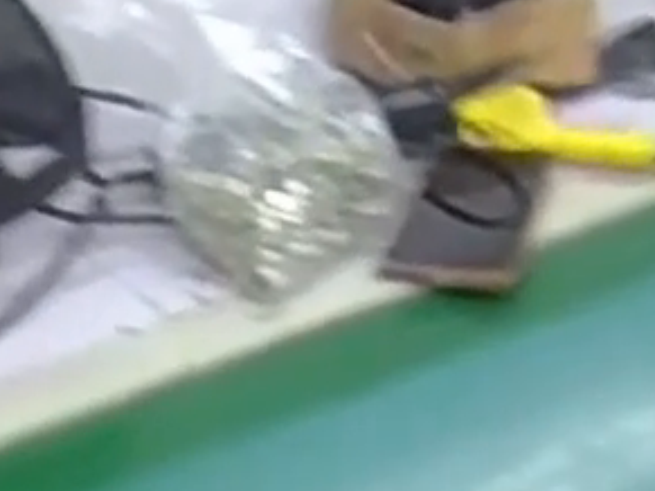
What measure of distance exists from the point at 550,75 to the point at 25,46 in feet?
1.226

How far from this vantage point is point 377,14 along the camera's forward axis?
1092mm

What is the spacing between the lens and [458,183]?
1008 millimetres

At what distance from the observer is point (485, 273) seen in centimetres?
85.4

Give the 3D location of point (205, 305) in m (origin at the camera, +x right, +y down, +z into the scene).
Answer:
(-0.068, 0.034, 0.837)

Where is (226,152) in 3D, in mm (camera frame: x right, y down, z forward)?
(-60, -55, 880)

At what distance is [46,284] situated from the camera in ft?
2.840

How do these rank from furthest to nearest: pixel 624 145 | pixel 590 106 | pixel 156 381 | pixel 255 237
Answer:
pixel 590 106 → pixel 624 145 → pixel 255 237 → pixel 156 381

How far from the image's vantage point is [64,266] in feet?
2.899

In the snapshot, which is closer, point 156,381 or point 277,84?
point 156,381

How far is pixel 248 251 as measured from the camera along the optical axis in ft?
2.780

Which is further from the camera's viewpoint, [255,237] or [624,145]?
[624,145]

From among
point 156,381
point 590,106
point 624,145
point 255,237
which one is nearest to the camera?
point 156,381

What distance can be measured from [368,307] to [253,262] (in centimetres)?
7.3

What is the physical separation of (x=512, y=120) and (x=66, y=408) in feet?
1.259

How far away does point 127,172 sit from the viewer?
3.066 feet

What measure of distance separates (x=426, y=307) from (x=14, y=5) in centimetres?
28.6

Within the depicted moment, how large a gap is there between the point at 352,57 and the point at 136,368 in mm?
396

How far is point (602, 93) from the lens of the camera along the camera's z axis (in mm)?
1078

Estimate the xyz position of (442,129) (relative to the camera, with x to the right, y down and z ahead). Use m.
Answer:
(0.076, -0.077, 1.001)

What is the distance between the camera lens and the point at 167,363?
0.783 meters

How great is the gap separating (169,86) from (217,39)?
60 millimetres

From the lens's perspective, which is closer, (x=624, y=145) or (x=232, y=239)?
(x=232, y=239)
